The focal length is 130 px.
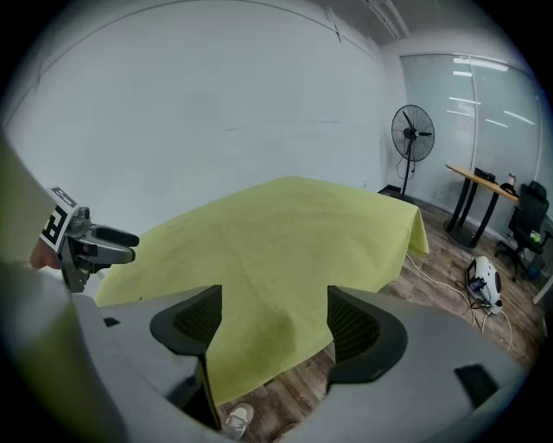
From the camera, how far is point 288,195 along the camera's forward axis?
0.43m

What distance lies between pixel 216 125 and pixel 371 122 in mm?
1662

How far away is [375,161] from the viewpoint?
4.547ft

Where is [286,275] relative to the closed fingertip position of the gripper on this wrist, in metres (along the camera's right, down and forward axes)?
(0.022, 0.025, 0.072)

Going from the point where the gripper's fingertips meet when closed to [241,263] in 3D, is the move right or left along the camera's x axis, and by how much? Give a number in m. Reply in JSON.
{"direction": "left", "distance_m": 0.052}

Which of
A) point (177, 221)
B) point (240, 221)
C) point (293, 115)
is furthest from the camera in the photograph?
point (293, 115)

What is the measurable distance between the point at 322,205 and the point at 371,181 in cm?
173.6

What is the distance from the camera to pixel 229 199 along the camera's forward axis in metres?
0.52

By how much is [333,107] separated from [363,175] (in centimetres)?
86.6

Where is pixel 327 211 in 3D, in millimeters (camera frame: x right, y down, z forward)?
(125, -23, 302)

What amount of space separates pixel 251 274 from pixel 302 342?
0.12 m

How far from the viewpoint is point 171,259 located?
25.5 centimetres

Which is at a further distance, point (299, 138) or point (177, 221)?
point (299, 138)

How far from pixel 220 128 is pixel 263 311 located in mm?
783

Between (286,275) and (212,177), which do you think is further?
(212,177)

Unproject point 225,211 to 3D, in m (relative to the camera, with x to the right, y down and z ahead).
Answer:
(-0.168, -0.033, 0.423)

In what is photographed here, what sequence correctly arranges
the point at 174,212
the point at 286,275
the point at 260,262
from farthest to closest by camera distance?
the point at 174,212
the point at 260,262
the point at 286,275

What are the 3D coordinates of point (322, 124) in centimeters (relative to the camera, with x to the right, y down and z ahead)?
(35.9, -74.5, 83.6)

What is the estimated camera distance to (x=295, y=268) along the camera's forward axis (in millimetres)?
186

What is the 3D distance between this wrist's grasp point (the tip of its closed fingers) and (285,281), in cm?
7.4

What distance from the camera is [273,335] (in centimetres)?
11.3

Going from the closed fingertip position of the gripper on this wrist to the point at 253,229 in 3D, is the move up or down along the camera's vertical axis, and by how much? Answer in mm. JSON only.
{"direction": "up", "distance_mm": 34}

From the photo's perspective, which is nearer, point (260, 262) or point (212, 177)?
point (260, 262)

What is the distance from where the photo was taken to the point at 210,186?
66.0 cm

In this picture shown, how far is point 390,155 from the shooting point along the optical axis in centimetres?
156.1

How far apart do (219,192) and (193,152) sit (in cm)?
25.1

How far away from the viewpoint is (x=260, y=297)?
157 millimetres
